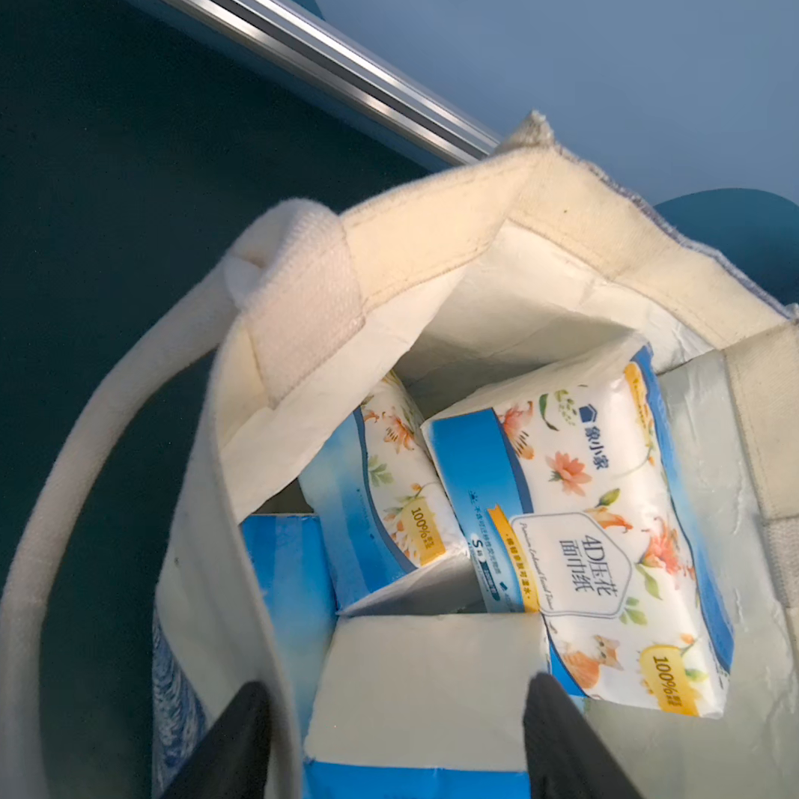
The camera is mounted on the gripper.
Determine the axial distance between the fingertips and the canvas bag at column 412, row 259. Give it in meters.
0.089
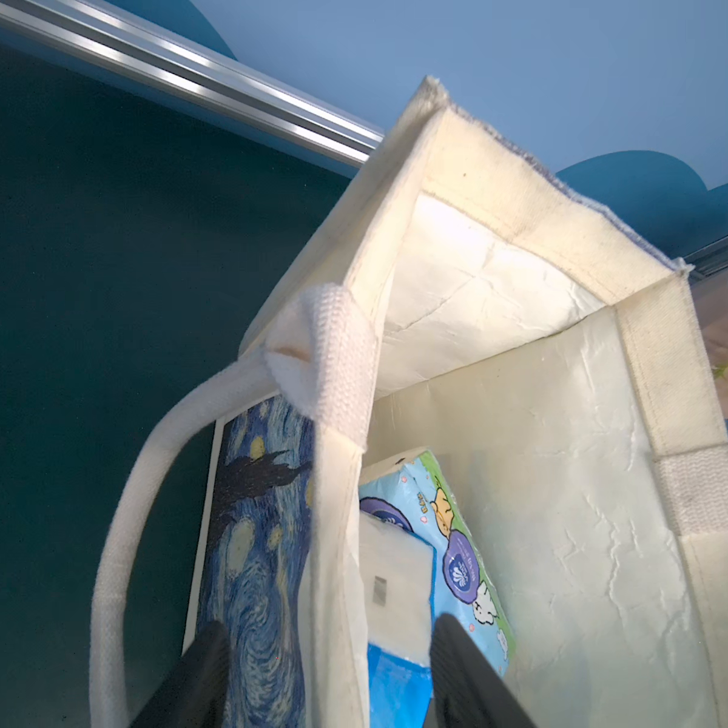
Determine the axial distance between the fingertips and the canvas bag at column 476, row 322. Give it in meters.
0.161
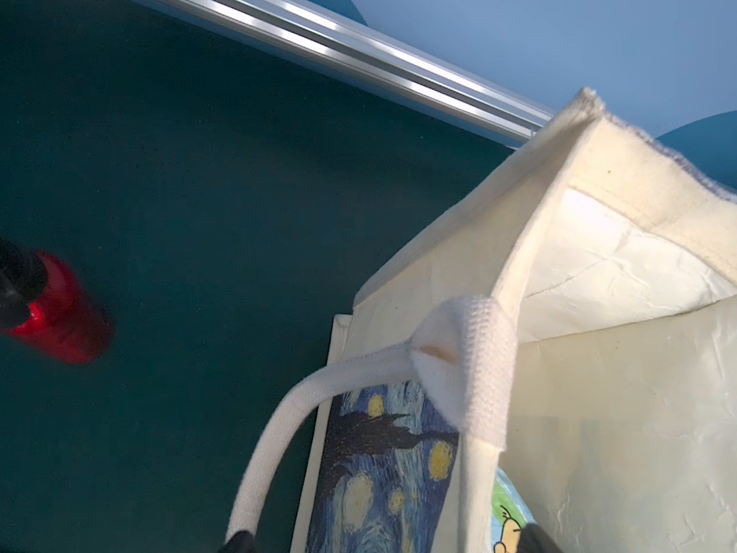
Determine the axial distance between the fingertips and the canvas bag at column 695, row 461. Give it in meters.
0.099
